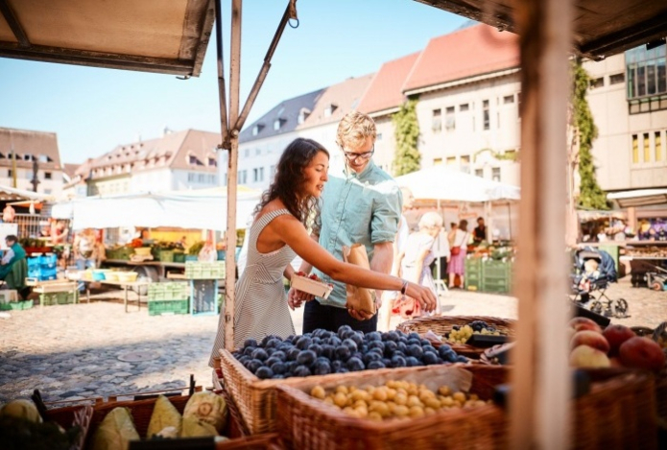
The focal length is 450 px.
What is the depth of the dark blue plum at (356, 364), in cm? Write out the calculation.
Endpoints: (346, 364), (364, 364)
True span ≈ 7.3 cm
Span in pixels = 364 - 346 = 18 px
Depth = focal length * true span / span in pixels = 450 * 7.3 / 18 = 182.5 cm
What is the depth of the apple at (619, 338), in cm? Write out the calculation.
Endpoints: (632, 330), (609, 354)
True span ≈ 12.5 cm
Span in pixels = sqrt((632 - 609)^2 + (354 - 330)^2) = 33 px
Depth = focal length * true span / span in pixels = 450 * 12.5 / 33 = 170.5 cm
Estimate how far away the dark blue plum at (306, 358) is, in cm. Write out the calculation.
Endpoints: (296, 357), (316, 357)
True span ≈ 8.0 cm
Span in pixels = 316 - 296 = 20 px
Depth = focal length * true span / span in pixels = 450 * 8.0 / 20 = 180.0 cm
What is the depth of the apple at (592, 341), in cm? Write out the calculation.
Endpoints: (571, 340), (609, 344)
True span ≈ 14.1 cm
Span in pixels = sqrt((609 - 571)^2 + (344 - 340)^2) = 38 px
Depth = focal length * true span / span in pixels = 450 * 14.1 / 38 = 167.0 cm
